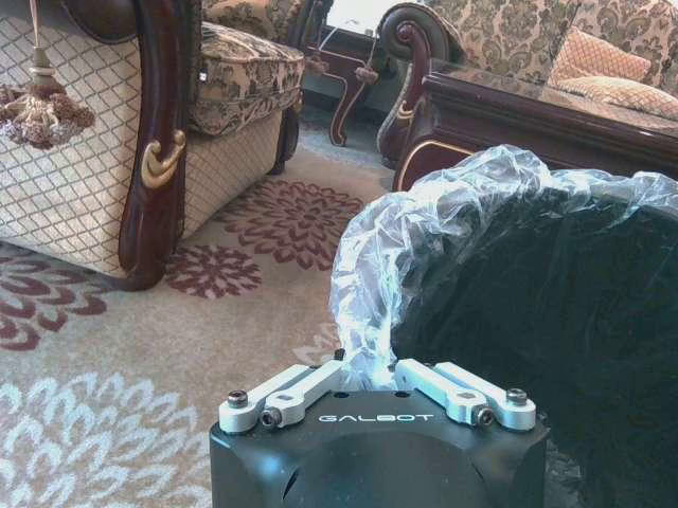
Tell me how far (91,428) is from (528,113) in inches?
30.27

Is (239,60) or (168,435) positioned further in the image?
(239,60)

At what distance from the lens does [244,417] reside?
0.432 feet

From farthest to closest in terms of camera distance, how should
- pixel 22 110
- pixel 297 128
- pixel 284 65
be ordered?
pixel 297 128, pixel 284 65, pixel 22 110

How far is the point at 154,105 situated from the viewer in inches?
26.26

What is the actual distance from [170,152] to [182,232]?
0.230m

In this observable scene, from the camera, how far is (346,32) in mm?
1791

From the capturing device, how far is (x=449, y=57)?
5.612ft

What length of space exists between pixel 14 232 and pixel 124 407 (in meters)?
0.389

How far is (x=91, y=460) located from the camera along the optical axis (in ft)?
1.732

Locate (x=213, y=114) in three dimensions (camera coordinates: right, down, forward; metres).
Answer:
(-0.251, -0.287, 0.822)

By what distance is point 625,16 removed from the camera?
202.1 cm

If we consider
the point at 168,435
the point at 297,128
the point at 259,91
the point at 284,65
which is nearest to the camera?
the point at 168,435

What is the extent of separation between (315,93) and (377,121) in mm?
449

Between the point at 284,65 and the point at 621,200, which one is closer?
the point at 621,200

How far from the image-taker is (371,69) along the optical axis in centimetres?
183.4

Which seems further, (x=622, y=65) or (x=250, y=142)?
(x=622, y=65)

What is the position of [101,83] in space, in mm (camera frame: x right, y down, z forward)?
(-360, -267, 624)

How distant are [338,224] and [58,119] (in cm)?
88.6

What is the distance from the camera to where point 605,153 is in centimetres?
64.4

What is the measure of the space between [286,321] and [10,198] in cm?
52.6

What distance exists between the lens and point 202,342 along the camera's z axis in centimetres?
74.5

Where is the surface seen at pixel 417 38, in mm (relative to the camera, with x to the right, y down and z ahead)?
(313, -897, 1680)
